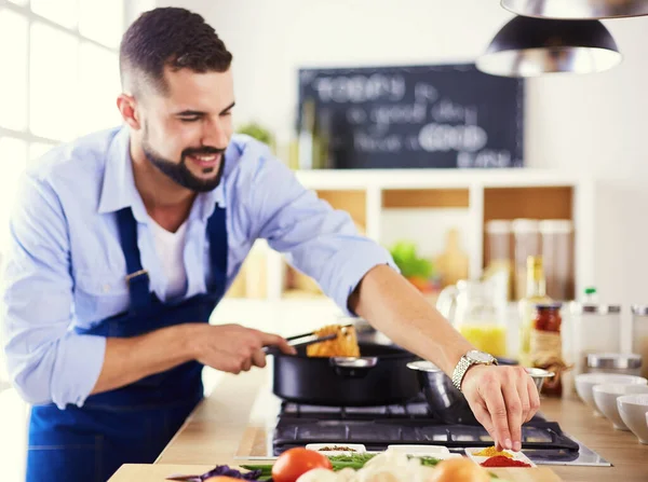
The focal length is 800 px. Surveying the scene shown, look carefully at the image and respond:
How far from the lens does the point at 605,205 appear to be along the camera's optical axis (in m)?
4.21

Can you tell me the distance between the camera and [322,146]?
434 cm

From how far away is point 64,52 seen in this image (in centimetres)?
301

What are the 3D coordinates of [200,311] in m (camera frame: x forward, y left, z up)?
(1.98, 0.31, -0.18)

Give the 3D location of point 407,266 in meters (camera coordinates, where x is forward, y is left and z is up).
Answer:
(3.97, -0.42, -0.13)

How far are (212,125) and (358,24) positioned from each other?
112 inches

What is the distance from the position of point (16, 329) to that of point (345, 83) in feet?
9.83

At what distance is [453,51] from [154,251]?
9.52ft

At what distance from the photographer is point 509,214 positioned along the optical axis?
426 centimetres

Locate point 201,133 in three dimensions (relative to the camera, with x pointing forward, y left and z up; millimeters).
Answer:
(1816, 280, 247)

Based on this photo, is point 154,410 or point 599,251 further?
point 599,251

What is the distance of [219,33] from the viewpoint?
14.8 feet

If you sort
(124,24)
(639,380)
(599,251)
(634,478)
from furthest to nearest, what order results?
(599,251), (124,24), (639,380), (634,478)

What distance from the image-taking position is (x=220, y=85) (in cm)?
180

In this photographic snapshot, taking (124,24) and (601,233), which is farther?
(601,233)

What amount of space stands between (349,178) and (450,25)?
105 centimetres

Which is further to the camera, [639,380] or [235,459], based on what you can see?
[639,380]

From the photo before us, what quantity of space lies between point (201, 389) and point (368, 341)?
489mm

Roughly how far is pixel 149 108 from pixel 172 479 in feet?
3.45

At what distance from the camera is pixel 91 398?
72.7 inches

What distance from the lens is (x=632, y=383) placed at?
164cm

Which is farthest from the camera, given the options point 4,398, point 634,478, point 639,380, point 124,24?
point 124,24

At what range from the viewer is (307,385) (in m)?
1.68
